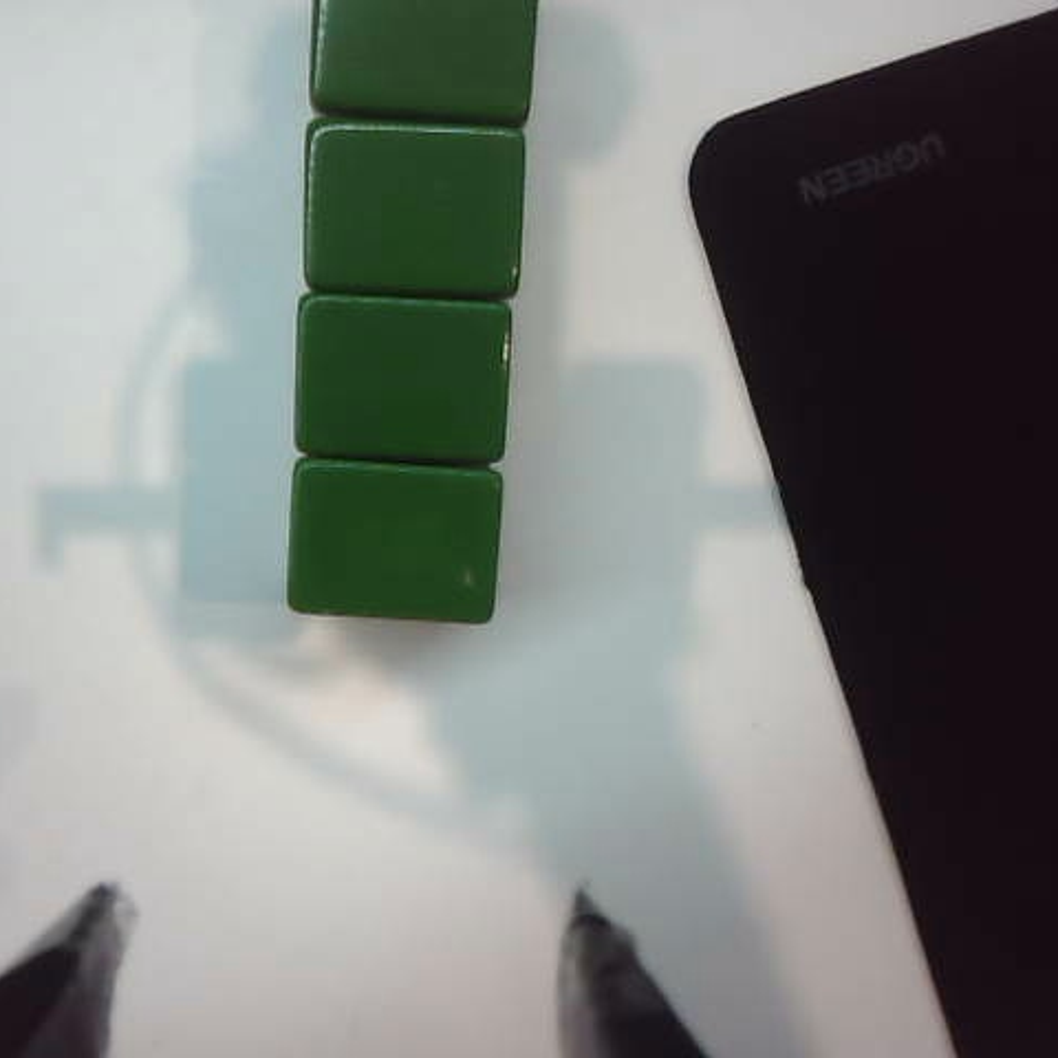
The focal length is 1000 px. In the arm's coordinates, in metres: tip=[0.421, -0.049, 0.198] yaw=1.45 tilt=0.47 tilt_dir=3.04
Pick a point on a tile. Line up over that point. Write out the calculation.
Tile: at (389, 538)
Spot straight below the gripper: (402, 660)
Gap right in the picture ≈ -0.002 m
Gap up in the picture ≈ 0.033 m
Picture right, in the arm's axes = (cos(yaw), sin(yaw)) = (cos(1.45), sin(1.45)) = (0.121, 0.993)
Picture up, in the arm's axes = (-sin(yaw), cos(yaw)) = (-0.993, 0.121)
Move = gap right · picture right + gap up · picture up = -0.002 · (0.121, 0.993) + 0.033 · (-0.993, 0.121) = (-0.033, 0.002) m
Target = tip + move = (0.421, -0.049) + (-0.033, 0.002) = (0.388, -0.047) m
Length of the move = √((-0.033)² + 0.002²) = 0.033 m
Lined up before the move (within 0.02 m)? 0.033 ≥ 0.02, so no
